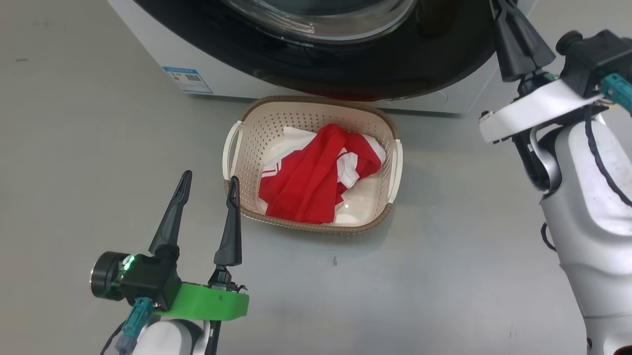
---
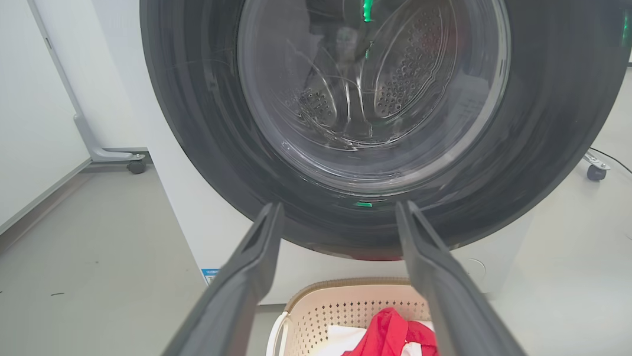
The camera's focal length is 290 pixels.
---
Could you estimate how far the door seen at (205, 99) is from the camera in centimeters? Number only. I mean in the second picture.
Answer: 33.3
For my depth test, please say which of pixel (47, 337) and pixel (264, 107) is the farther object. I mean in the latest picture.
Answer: pixel (47, 337)
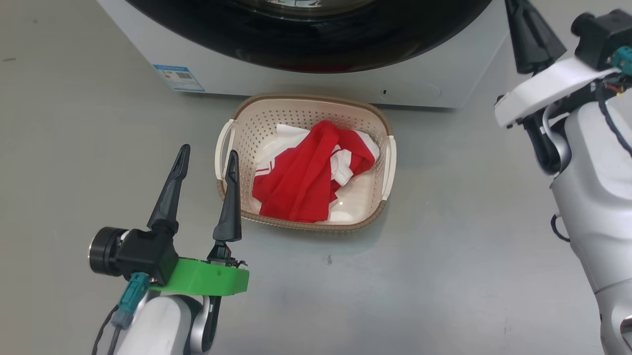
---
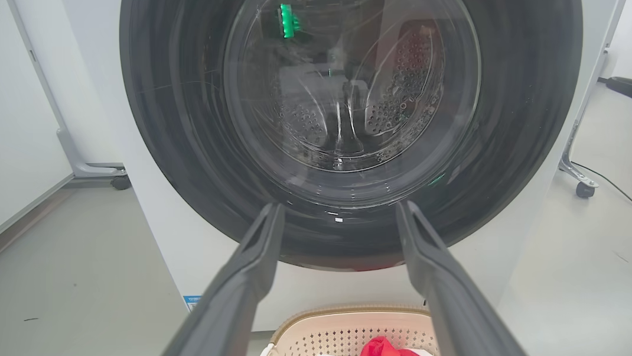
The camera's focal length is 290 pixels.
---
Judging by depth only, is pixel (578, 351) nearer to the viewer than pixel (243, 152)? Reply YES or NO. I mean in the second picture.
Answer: NO
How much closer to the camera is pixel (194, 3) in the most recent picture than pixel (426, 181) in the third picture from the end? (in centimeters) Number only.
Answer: 9.3
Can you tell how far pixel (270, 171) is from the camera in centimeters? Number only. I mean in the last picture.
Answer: 38.3
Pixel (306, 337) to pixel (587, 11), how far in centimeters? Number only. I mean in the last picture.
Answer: 55.4
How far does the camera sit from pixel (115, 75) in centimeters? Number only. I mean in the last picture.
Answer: 30.7
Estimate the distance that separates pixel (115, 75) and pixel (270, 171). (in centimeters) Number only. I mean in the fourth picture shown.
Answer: 19.3
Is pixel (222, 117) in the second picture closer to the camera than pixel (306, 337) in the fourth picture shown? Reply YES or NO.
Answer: YES
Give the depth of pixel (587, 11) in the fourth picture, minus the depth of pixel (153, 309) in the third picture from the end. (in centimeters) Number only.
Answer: -25.6
